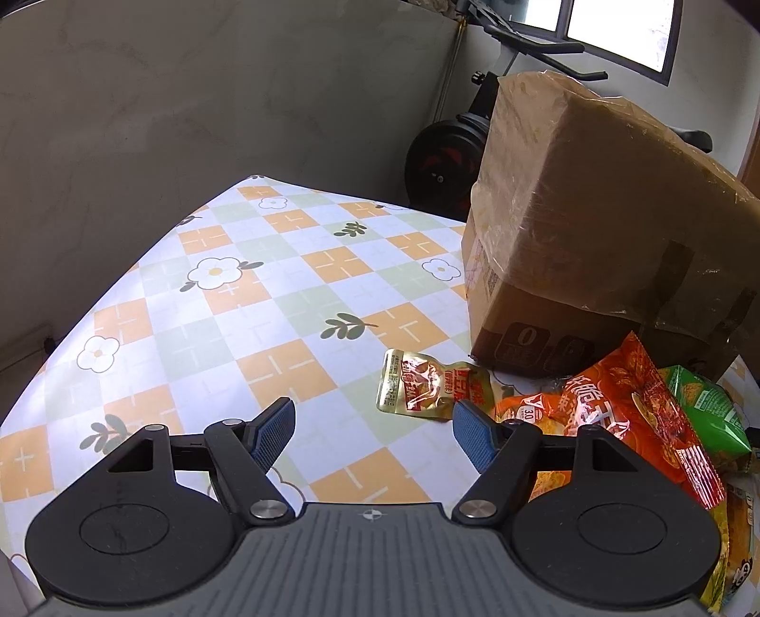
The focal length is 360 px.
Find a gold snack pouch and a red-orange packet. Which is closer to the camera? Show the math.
Gold snack pouch: pixel (423, 387), depth ≈ 25.3 cm
Red-orange packet: pixel (637, 418), depth ≈ 13.9 cm
Comparison: 13.9 < 25.3
Closer to the camera: red-orange packet
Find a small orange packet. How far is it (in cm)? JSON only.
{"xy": [527, 408], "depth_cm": 21.0}
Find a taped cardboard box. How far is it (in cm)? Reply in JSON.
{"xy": [584, 238], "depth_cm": 18.8}
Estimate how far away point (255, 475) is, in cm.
7.2
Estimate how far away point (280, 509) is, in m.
0.061
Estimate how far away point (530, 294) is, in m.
0.224
